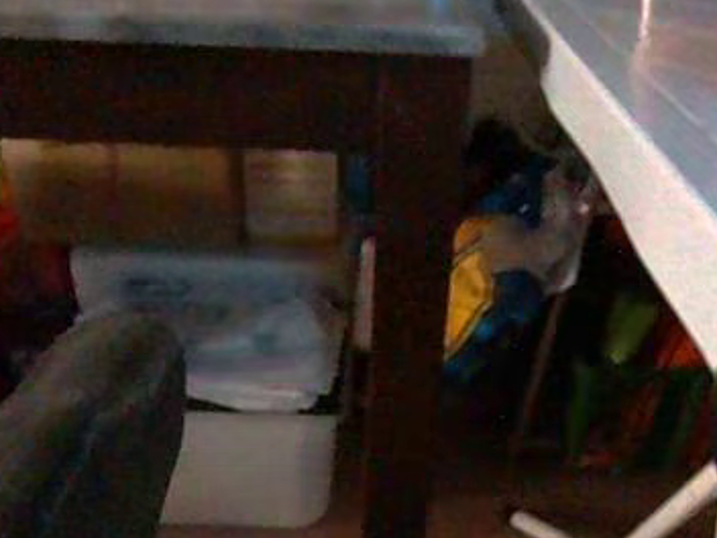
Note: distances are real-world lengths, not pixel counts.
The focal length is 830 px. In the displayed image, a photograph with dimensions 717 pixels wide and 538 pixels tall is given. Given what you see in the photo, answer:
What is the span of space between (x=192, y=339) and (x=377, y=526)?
13.46 inches

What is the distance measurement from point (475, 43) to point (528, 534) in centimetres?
73.1

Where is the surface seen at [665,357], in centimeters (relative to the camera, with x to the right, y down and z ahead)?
(38.6, 11.1, 101.6)

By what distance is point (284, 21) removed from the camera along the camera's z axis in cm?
55.4

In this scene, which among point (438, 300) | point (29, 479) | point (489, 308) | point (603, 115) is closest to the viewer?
point (29, 479)

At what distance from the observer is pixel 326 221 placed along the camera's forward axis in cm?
116.1

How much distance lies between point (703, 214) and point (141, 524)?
0.259 metres

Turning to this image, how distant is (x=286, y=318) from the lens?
1025 millimetres

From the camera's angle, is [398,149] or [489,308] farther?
[489,308]

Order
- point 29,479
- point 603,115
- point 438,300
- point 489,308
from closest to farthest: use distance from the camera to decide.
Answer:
point 29,479
point 603,115
point 438,300
point 489,308

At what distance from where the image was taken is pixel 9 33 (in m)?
0.551

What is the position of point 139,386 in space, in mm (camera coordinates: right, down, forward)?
(-22, 12, 83)

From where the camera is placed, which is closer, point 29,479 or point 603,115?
point 29,479

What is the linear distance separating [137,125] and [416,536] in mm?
465

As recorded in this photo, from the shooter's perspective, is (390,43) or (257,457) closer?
(390,43)

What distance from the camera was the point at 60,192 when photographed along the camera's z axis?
111.8 centimetres

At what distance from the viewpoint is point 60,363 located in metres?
0.083

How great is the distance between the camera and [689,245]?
30.1 centimetres

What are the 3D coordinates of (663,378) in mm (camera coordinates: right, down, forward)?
(384, 137, 1017)

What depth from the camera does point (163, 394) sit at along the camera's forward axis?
89 millimetres

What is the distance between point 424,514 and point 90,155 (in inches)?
24.92

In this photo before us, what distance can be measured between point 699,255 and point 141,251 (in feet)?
3.092

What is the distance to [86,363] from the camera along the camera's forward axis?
3.26 inches
